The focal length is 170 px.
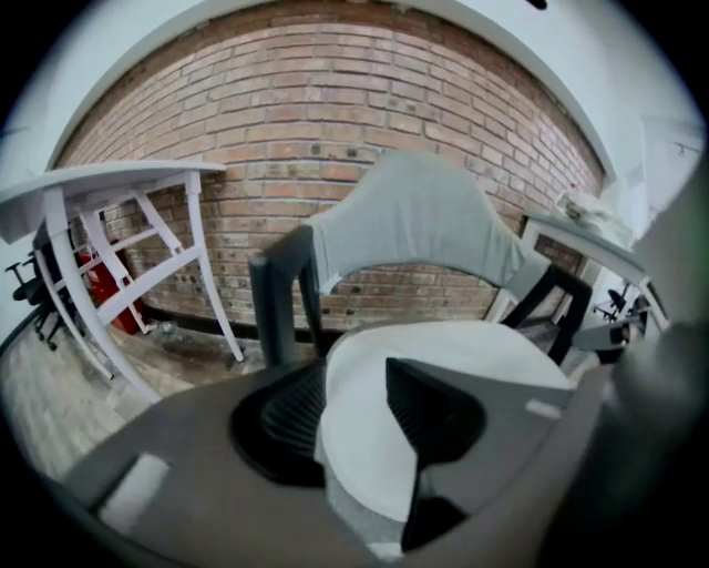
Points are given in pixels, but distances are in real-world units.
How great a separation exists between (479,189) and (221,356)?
3.800 ft

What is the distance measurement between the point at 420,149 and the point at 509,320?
1.831 feet

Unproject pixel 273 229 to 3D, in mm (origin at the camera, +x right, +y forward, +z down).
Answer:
(-284, 519, -175)

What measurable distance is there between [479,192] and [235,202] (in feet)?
2.366

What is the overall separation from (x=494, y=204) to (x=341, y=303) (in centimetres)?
75.7

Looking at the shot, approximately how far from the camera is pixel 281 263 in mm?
119

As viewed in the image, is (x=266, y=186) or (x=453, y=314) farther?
(x=453, y=314)

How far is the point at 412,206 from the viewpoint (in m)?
0.342

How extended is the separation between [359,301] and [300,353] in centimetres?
37.8

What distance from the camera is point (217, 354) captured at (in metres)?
0.630

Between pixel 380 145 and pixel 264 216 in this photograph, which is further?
pixel 264 216

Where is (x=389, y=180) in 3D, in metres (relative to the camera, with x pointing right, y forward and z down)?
(0.066, 0.309, -0.205)

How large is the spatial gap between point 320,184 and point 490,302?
3.280 feet

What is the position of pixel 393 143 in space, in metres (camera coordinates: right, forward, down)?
(0.113, 0.423, -0.421)

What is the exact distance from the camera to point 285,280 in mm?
126

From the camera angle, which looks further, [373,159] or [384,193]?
[373,159]

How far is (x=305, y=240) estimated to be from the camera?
14.1 centimetres

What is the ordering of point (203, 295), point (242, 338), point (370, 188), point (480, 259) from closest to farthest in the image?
point (370, 188), point (480, 259), point (203, 295), point (242, 338)

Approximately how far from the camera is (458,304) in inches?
29.92

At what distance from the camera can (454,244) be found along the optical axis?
37.2 centimetres

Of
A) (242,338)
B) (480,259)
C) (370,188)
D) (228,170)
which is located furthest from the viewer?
(242,338)

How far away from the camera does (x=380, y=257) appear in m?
0.362

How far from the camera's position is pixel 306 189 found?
0.471m
